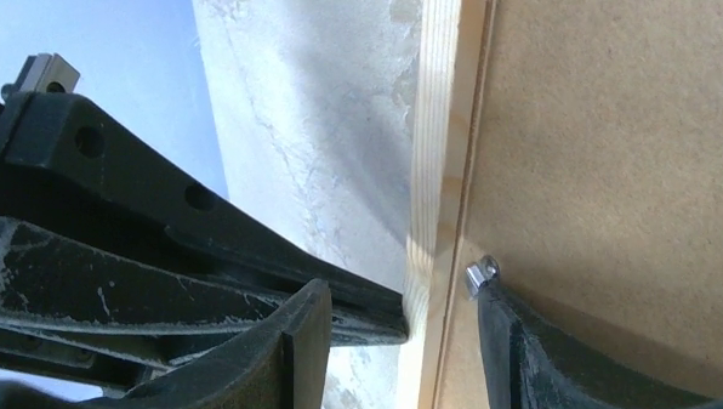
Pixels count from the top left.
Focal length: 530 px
> Tell me the distance from the viewpoint to point [656, 54]. Answer in centimeters.
8.6 centimetres
> is the camera less than 15 centimetres away from the backing board at [712, 119]
Yes
> is point [677, 125] more distant from the lens than the small metal clip at [482, 273]
No
> Of point [195, 407] and point [354, 336], which one is farther from the camera?
Point [354, 336]
> Check whether the distance from the camera to point [534, 276] is below 30 centimetres.
Yes
> For this image, determine the depth of point [98, 259]. Answer in centimeters.
13.5 centimetres
> the depth at point [698, 272] (centimeters)?
8.9 centimetres
